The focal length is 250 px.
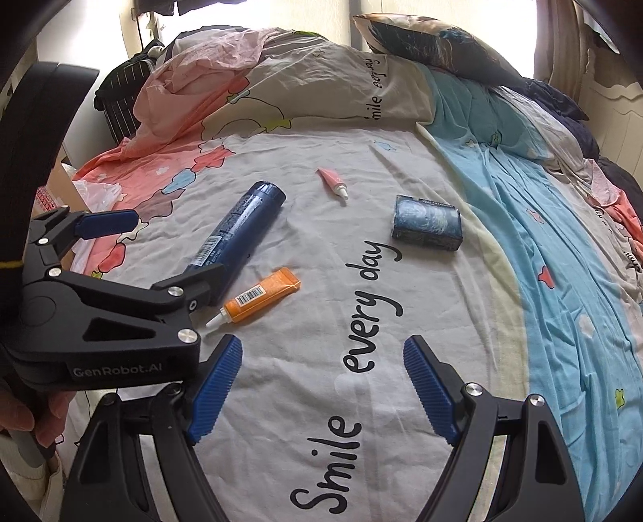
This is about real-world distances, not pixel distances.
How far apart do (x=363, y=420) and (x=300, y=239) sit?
0.505ft

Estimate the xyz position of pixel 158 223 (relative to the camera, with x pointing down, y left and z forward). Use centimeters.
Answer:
(-6.4, 20.3, 25.5)

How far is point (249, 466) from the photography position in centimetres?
11.2

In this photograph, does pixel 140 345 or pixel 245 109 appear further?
pixel 245 109

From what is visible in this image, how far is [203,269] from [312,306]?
0.273 ft

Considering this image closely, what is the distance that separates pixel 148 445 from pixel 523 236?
15.54 inches

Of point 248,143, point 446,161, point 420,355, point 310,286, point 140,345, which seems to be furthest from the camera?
point 248,143

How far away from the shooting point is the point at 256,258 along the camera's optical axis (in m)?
0.206

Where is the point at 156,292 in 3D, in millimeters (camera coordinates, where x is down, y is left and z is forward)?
(7, 69, 87)

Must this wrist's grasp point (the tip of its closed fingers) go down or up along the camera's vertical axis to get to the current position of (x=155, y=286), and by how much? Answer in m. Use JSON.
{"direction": "up", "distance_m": 0.031}

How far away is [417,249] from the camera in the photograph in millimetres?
206

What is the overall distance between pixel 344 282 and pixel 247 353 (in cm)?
8.8

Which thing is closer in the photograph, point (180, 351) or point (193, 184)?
point (180, 351)

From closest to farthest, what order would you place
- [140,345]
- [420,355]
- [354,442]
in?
[140,345], [420,355], [354,442]

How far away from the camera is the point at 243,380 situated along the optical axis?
5.74 inches

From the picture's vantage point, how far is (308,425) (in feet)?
0.423

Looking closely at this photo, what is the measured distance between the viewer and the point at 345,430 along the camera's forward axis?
0.415ft

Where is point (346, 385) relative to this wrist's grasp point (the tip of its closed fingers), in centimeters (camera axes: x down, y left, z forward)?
(3.2, -1.4, 1.2)

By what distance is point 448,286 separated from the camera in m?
0.181

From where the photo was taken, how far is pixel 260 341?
0.530 ft

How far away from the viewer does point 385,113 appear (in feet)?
1.204

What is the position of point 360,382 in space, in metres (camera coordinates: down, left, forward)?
(0.067, -0.024, 0.142)

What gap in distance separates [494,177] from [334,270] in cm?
26.8

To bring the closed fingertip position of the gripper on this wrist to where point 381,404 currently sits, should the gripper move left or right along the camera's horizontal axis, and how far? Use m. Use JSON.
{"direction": "right", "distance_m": 0.035}

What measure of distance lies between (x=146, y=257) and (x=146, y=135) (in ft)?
1.336

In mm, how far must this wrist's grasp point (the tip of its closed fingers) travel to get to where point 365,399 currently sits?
48

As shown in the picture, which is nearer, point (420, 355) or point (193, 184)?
point (420, 355)
